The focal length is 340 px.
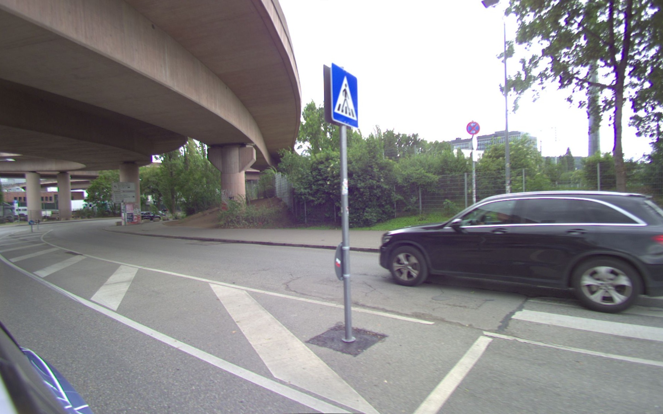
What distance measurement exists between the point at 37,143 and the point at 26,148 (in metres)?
2.63

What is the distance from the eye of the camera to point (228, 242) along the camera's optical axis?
16.1 m

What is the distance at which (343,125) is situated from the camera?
378cm

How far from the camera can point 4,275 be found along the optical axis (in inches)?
338

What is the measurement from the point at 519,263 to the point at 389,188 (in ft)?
42.9

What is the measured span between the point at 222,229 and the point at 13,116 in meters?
12.7

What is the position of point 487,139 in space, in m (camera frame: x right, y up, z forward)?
(10.09, 4.06, 21.63)

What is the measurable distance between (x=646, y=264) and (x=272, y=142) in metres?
41.3

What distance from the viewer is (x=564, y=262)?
15.7 ft

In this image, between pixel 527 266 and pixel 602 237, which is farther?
pixel 527 266

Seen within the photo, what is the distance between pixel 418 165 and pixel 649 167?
10.2 meters

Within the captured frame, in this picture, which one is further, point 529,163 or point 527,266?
point 529,163

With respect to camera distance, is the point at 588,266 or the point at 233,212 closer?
the point at 588,266

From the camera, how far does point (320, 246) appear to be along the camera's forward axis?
41.5ft

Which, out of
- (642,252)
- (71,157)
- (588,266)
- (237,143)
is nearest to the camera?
(642,252)

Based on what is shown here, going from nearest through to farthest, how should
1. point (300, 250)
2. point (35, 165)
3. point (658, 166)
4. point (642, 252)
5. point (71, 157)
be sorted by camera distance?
point (642, 252) → point (300, 250) → point (658, 166) → point (71, 157) → point (35, 165)

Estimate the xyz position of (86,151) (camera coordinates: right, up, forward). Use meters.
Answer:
(-19.63, 4.32, 28.21)

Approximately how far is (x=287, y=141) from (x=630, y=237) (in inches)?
1644

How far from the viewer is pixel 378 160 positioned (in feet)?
60.9

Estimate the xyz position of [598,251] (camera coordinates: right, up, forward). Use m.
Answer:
(3.59, -0.58, 4.55)

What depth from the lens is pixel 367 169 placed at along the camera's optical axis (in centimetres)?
1854

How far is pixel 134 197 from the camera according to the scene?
39.3 meters

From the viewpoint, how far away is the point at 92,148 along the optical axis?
2670 centimetres
